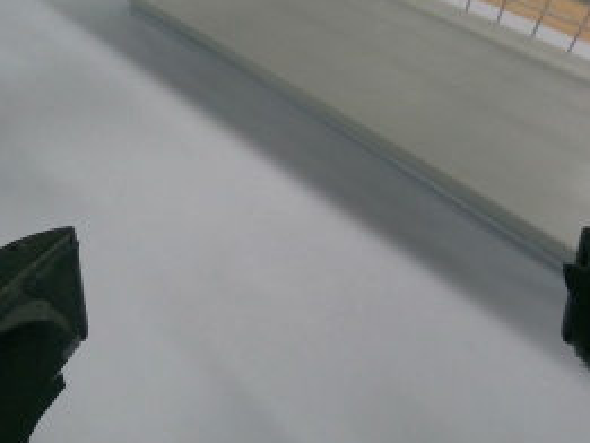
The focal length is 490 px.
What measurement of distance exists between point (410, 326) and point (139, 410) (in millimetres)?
119

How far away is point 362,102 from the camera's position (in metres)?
0.291

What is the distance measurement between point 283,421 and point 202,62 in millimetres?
243

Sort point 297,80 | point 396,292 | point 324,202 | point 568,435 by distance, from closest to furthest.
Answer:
point 568,435
point 396,292
point 324,202
point 297,80

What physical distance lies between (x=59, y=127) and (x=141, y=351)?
15.9 cm

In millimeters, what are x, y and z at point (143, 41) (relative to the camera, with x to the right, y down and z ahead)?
(-109, -130, 348)

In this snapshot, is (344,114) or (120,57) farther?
(120,57)

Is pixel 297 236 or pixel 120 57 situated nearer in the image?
pixel 297 236

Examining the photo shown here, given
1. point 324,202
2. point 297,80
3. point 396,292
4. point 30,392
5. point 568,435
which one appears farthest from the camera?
point 297,80

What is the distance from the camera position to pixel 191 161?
277mm

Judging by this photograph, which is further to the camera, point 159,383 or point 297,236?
point 297,236

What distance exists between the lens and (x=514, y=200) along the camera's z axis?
0.806ft

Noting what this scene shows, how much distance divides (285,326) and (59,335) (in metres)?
0.149

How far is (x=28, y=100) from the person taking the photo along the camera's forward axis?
30.5 centimetres

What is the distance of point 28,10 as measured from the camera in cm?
37.1

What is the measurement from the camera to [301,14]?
35.2 centimetres

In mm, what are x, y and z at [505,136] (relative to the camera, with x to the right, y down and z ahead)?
(116, -47, 275)

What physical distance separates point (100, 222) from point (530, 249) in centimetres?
21.6

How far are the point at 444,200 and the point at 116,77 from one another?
0.732ft

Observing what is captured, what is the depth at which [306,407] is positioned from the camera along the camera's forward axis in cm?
19.7

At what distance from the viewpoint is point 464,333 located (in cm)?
21.8

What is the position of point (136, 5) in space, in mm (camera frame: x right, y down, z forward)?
(-122, -167, 371)

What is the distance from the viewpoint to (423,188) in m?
0.269
